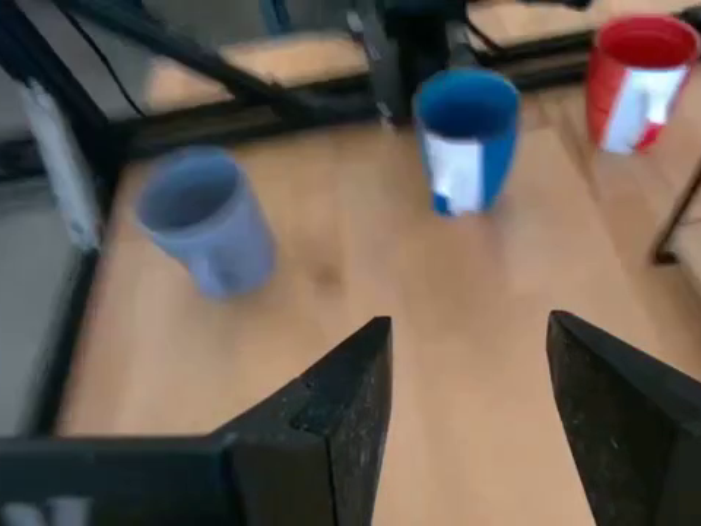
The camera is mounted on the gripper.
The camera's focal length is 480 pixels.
Prompt: Were this image turned on its side counterclockwise, would the red mug at (x=647, y=44) be shown above or below the blue mug at (x=466, y=101)?
Response: above

Prompt: Sliding the blue mug at (x=466, y=101) toward the red mug at (x=647, y=44)? Push it right or left, as the camera sees it?
Response: right

